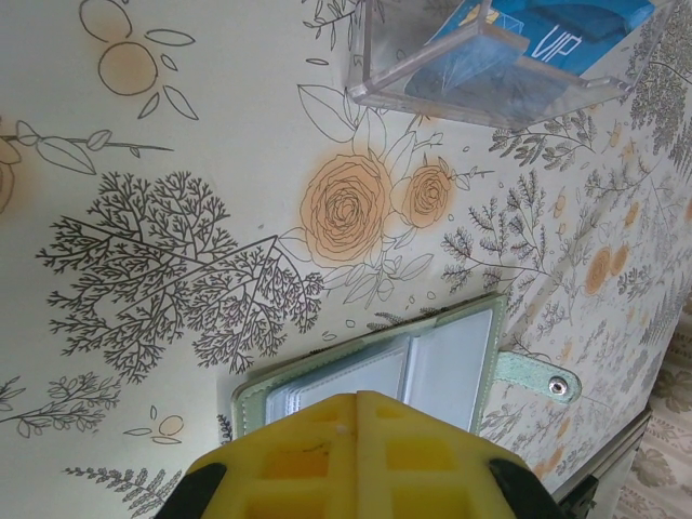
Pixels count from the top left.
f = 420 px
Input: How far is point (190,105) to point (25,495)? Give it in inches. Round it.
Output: 4 inches
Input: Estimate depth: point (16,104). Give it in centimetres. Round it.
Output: 9 centimetres
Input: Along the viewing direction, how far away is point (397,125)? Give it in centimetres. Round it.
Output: 15 centimetres
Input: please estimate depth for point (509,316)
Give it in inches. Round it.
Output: 10 inches
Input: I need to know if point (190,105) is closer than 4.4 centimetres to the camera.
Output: No
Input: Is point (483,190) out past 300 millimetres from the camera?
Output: No
